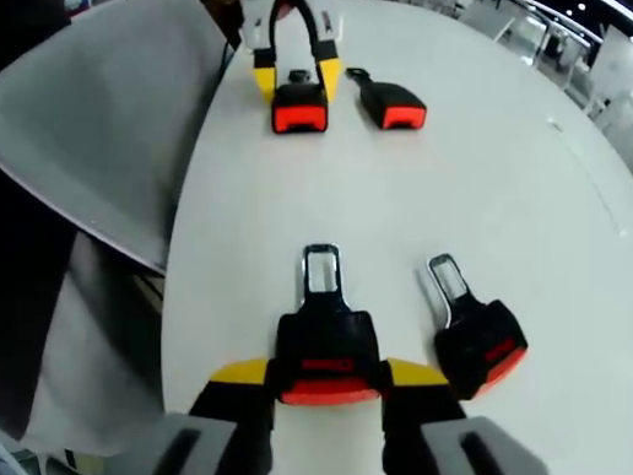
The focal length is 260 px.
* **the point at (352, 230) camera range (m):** 0.172
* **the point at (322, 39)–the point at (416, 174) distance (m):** 0.163
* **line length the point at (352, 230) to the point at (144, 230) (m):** 0.150
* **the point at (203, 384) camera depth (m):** 0.118
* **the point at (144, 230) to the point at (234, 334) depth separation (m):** 0.024
